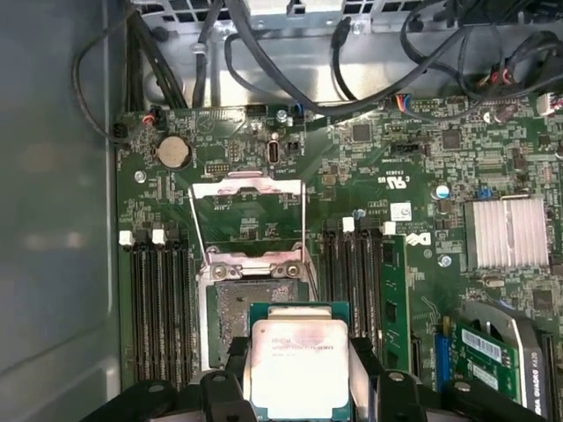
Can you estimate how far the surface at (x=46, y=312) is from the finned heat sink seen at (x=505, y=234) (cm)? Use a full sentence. Between the finned heat sink seen at (x=505, y=234) and the surface at (x=46, y=312), the distance is 25.6 cm.
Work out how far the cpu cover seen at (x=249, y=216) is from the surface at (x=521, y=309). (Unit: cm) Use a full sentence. distance from the cpu cover seen at (x=249, y=216) to the surface at (x=521, y=309) is roughly 18.4 cm
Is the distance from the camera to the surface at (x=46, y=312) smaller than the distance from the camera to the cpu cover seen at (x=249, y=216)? Yes
